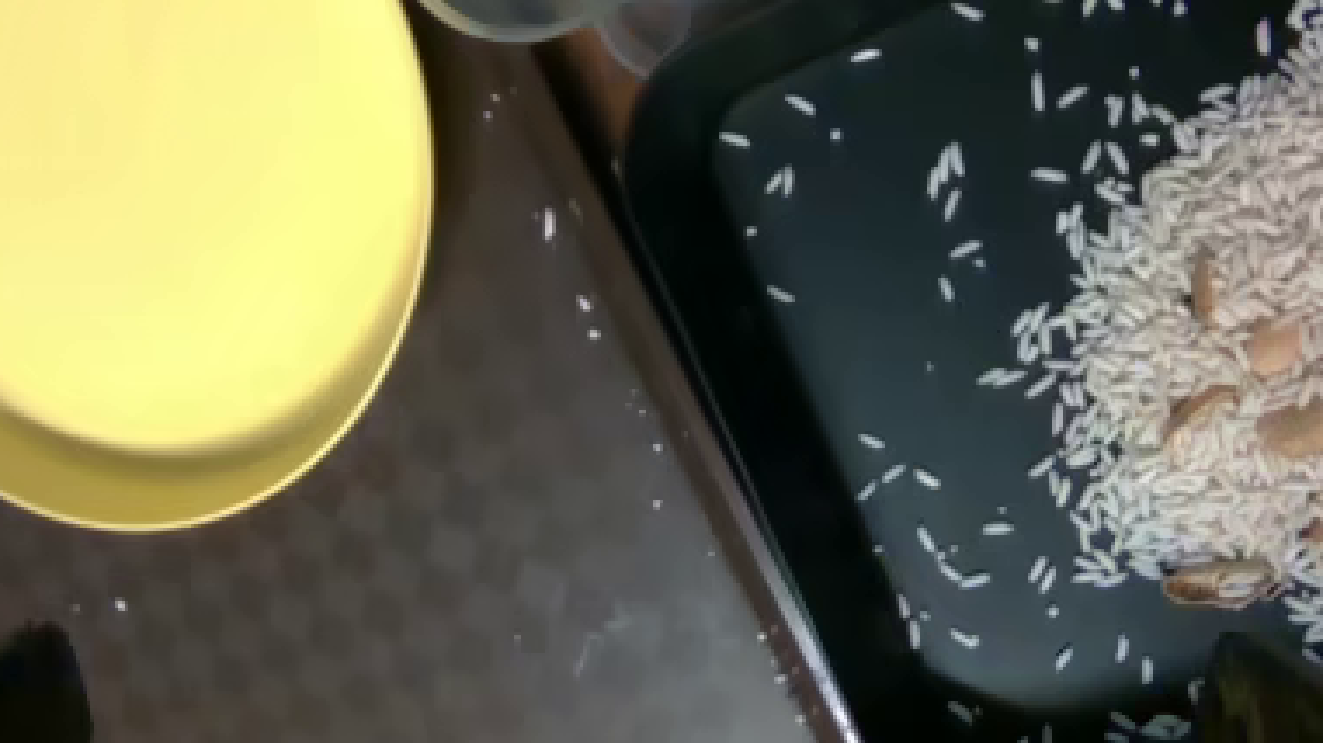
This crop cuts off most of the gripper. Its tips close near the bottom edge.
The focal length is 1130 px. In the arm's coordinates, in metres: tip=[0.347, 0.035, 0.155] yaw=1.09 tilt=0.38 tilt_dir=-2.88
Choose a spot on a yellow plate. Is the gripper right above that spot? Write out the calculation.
Yellow plate: at (105, 164)
Where the gripper would land: (818, 368)
Gap right in the picture ≈ -0.181 m
Gap up in the picture ≈ 0.042 m
Picture right, in the arm's axes = (cos(yaw), sin(yaw)) = (cos(1.09), sin(1.09)) = (0.462, 0.887)
Picture up, in the arm's axes = (-sin(yaw), cos(yaw)) = (-0.887, 0.462)
Move = gap right × picture right + gap up × picture up = -0.181 × (0.462, 0.887) + 0.042 × (-0.887, 0.462) = (-0.121, -0.141) m
New position = tip + move = (0.347, 0.035) + (-0.121, -0.141) = (0.226, -0.106) m
Length of the move = √((-0.121)² + (-0.141)²) = 0.186 m
Lined up (within 0.02 m)? 0.186 ≥ 0.02, so no
